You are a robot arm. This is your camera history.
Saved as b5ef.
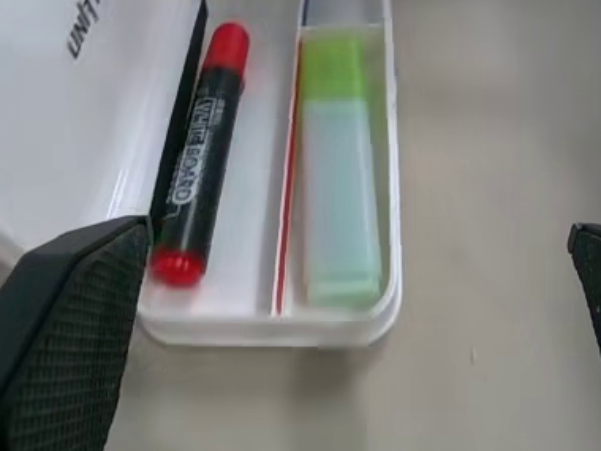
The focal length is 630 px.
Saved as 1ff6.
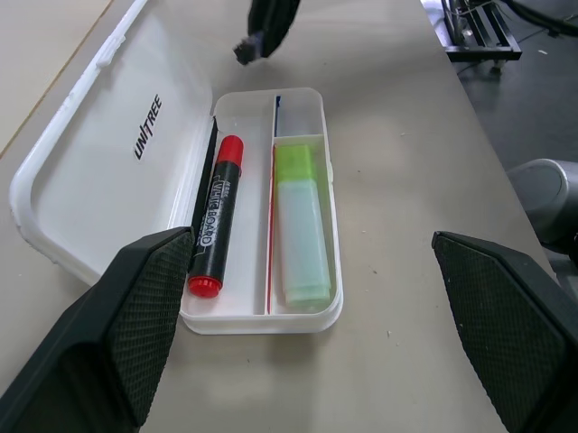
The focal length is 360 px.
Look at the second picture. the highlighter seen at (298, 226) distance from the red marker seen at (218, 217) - 0.046 m.
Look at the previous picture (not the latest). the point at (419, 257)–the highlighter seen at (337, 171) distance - 0.041 m.
